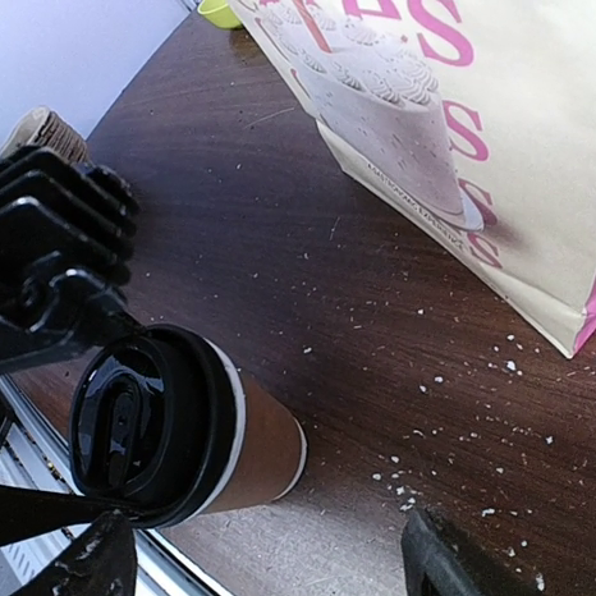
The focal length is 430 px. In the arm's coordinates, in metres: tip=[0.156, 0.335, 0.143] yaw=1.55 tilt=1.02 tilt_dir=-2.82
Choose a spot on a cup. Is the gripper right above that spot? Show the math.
Cup: at (177, 435)
Where the gripper would land: (397, 524)
Error right in the picture ≈ -0.047 m
Error up in the picture ≈ 0.034 m
Picture right, in the arm's axes = (cos(yaw), sin(yaw)) = (cos(1.55), sin(1.55)) = (0.021, 1.000)
Picture up, in the arm's axes = (-sin(yaw), cos(yaw)) = (-1.000, 0.021)
Move = error right × picture right + error up × picture up = -0.047 × (0.021, 1.000) + 0.034 × (-1.000, 0.021) = (-0.035, -0.046) m
New position = tip + move = (0.156, 0.335) + (-0.035, -0.046) = (0.121, 0.289) m
Length of the move = √((-0.035)² + (-0.046)²) = 0.058 m
Lined up (within 0.02 m)? 0.058 ≥ 0.02, so no
